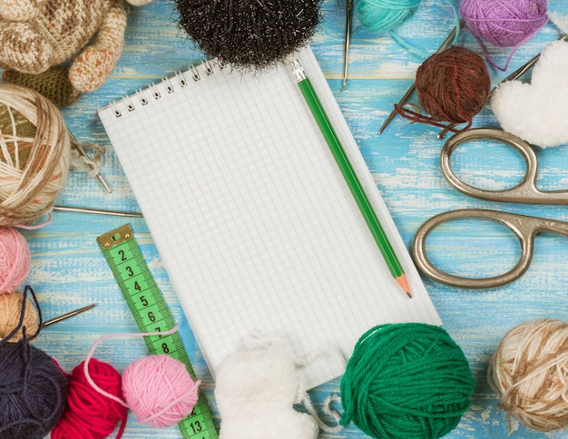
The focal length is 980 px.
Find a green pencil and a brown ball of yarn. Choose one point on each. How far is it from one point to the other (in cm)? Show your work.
Green pencil: pixel (350, 176), depth ≈ 59.1 cm
Brown ball of yarn: pixel (451, 88), depth ≈ 56.0 cm
Offset across the image ≈ 7.4 cm
Depth offset = 59.1 - 56.0 = 3.1 cm
Straight-line distance = √(offset across the image² + depth offset²) = √(7.4² + 3.1²) = 8.0 cm
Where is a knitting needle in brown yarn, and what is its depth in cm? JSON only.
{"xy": [508, 78], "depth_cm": 60.2}
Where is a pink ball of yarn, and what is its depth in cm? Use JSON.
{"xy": [159, 390], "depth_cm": 56.7}
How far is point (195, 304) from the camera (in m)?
0.597
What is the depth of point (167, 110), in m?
0.600
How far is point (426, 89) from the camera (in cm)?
56.9
